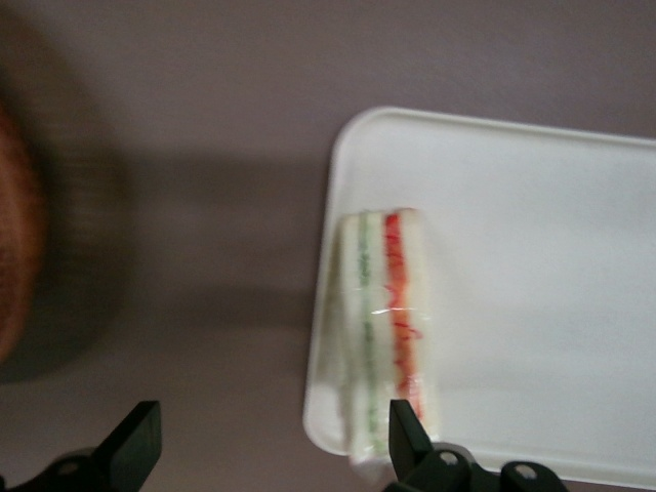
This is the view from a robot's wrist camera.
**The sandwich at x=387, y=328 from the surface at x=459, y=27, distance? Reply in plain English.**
About 7.4 in apart.

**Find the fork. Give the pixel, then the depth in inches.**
I can't tell, because I don't see any fork.

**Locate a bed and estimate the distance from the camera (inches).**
I can't spot any bed.

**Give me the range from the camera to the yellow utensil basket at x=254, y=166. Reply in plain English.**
This photo doesn't show any yellow utensil basket.

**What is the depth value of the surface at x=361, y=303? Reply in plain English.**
It's about 9.5 in away.

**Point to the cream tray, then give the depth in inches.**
x=534, y=257, 11.1 in

